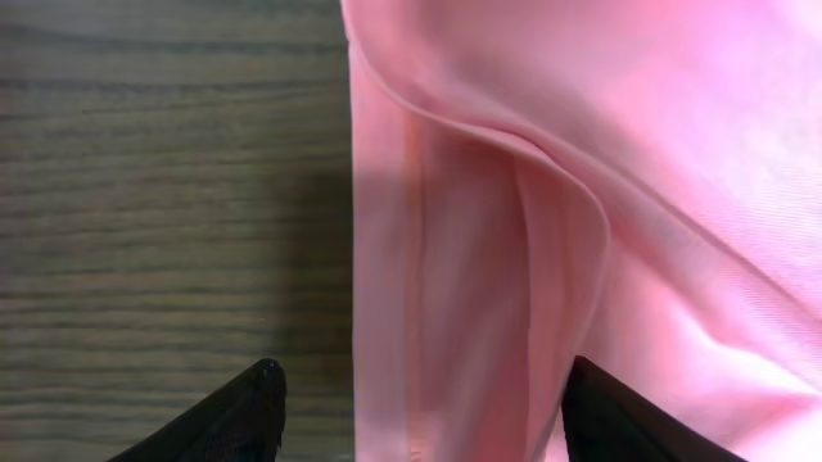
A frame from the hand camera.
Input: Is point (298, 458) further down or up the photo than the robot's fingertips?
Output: down
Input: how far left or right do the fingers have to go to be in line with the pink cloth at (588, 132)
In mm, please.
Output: 49 mm to the right
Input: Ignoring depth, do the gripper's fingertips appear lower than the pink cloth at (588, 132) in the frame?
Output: yes
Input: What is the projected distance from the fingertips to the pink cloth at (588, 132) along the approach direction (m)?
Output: 0.044 m
